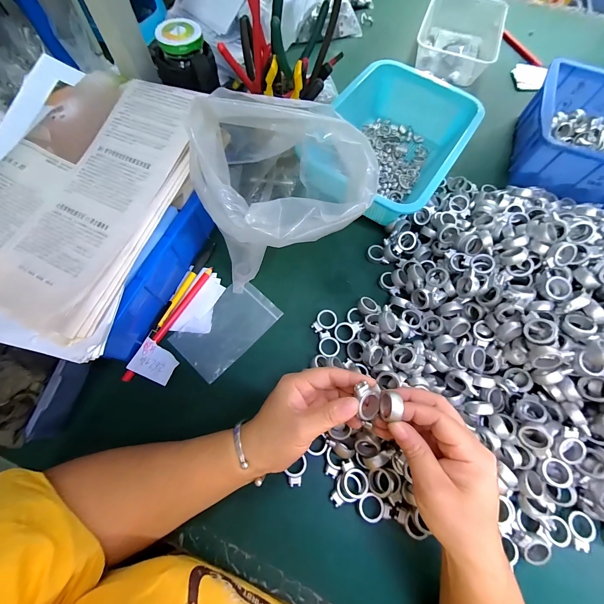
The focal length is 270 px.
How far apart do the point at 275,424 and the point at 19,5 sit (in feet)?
5.935

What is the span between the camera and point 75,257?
25.7cm

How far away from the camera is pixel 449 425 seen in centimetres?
21.6

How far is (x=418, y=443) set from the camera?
8.83 inches

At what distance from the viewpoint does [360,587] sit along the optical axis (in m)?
0.262

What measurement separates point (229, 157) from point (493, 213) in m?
0.348

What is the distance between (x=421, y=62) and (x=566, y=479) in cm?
71.5

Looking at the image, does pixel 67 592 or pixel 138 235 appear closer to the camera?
pixel 67 592

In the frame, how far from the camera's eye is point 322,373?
0.831 feet

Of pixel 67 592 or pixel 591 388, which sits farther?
pixel 591 388

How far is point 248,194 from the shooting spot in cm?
39.5

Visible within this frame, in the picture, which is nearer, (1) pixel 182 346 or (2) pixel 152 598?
(2) pixel 152 598

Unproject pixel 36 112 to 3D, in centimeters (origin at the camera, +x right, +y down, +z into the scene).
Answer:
(-31.1, -22.1, 31.4)

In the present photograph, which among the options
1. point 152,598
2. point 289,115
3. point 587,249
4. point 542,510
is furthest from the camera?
point 587,249

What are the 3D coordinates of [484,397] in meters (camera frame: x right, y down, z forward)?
(0.203, 0.107, 0.313)

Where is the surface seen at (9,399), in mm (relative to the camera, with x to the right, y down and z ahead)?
(-286, 95, 259)

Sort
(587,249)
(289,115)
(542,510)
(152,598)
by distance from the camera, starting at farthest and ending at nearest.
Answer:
(587,249) → (542,510) → (289,115) → (152,598)

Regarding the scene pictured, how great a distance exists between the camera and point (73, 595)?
18.0cm

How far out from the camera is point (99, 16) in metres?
0.267

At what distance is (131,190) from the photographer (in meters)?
0.272

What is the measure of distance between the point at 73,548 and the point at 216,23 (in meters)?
0.565

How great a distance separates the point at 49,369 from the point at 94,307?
100 mm

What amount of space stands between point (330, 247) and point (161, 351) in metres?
0.268
